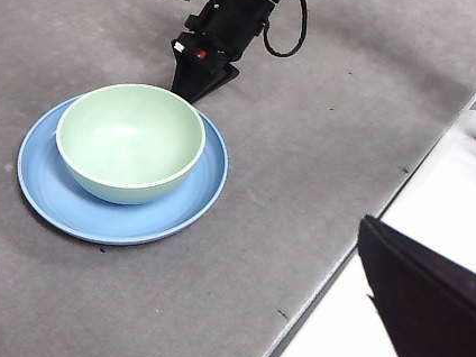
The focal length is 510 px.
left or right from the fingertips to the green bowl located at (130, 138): left
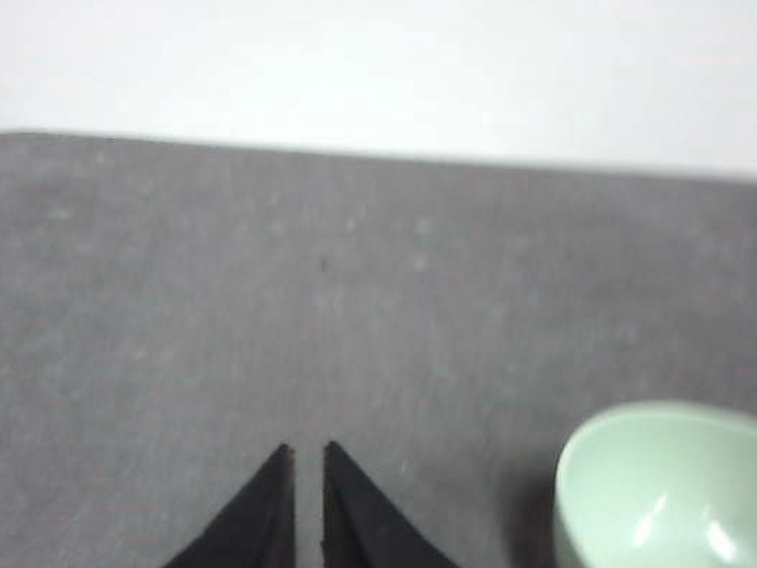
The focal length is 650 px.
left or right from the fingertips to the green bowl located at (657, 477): right
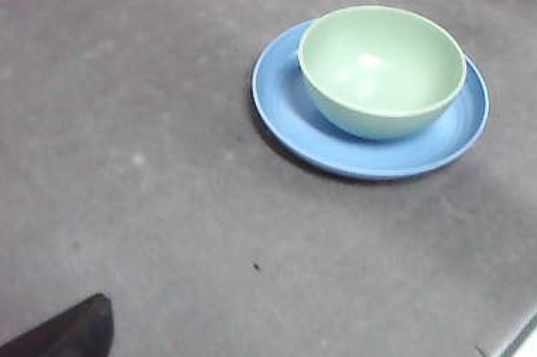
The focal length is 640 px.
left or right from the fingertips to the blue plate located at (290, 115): left
